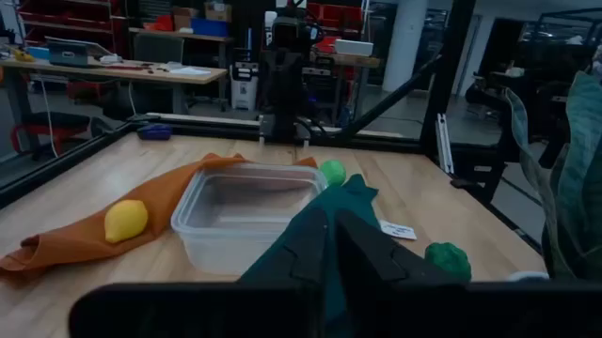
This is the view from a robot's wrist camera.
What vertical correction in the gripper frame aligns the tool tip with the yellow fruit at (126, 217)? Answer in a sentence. The TCP, moving up or down in the gripper frame to center on the yellow fruit at (126, 217), needs to go 11.3 cm down.
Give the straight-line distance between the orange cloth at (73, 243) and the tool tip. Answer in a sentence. Right now, the orange cloth at (73, 243) is 31.0 cm from the gripper tips.
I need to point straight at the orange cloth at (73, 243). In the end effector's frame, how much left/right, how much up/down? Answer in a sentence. To center the orange cloth at (73, 243) on the tool axis, the gripper moves 23.9 cm left and 11.4 cm down.
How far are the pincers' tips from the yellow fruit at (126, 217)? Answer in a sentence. The Euclidean distance from the gripper fingertips to the yellow fruit at (126, 217) is 32.3 cm.
